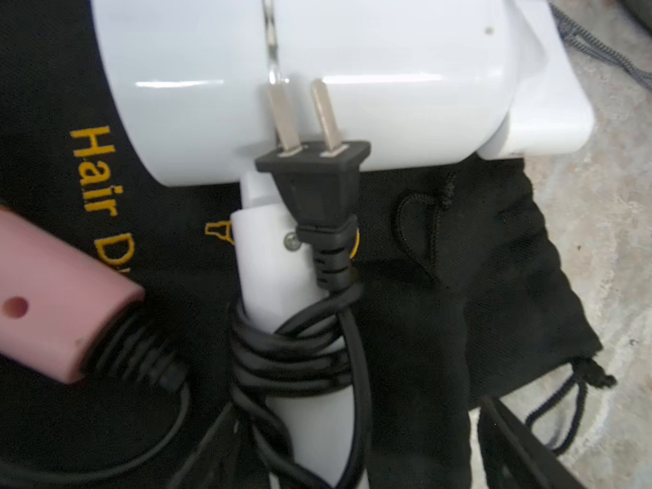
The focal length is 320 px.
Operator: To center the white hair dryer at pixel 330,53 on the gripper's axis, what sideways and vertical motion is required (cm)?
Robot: 0.8 cm left and 8.9 cm up
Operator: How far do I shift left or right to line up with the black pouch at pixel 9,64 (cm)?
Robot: 13.6 cm left
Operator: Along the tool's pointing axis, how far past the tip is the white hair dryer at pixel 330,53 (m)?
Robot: 0.036 m
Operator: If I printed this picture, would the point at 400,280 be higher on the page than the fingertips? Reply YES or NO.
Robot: YES
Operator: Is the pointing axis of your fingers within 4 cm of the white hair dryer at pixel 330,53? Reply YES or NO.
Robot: NO
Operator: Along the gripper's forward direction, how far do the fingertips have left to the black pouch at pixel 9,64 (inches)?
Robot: 3.0 in
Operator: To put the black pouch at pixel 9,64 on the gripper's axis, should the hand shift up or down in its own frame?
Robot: up
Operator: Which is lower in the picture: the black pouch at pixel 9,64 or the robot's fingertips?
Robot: the robot's fingertips
